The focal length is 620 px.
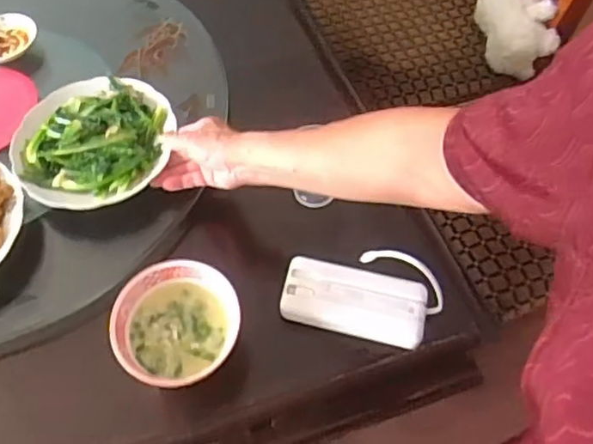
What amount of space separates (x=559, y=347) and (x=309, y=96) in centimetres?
68.7

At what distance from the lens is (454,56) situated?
1.426 metres

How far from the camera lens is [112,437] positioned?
0.645 m

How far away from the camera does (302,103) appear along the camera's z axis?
2.989ft

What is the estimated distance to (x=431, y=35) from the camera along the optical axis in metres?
1.462

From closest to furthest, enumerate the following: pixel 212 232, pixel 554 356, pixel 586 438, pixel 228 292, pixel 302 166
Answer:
pixel 586 438 < pixel 554 356 < pixel 302 166 < pixel 228 292 < pixel 212 232

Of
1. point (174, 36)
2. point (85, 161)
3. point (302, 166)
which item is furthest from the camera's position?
point (174, 36)

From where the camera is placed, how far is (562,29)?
128.8 cm

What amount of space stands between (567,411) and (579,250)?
0.070 meters

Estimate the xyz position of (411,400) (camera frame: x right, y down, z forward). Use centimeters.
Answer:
(12.2, 18.9, 71.0)

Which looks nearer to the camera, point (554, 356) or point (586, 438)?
point (586, 438)

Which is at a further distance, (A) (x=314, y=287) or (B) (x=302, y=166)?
(A) (x=314, y=287)

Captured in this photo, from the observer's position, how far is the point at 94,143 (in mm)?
750

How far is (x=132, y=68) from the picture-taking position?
0.901 meters

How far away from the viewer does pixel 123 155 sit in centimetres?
74.5

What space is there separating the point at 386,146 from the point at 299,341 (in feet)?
0.908

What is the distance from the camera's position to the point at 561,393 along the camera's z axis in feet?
0.857

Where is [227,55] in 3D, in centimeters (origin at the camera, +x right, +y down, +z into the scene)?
(-10.6, -25.6, 92.2)

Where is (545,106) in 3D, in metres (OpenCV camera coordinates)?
(0.118, -0.056, 0.299)

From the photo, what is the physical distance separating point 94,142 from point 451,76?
35.55 inches

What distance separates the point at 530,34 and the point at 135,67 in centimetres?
83.7

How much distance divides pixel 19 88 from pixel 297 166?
53.2 cm
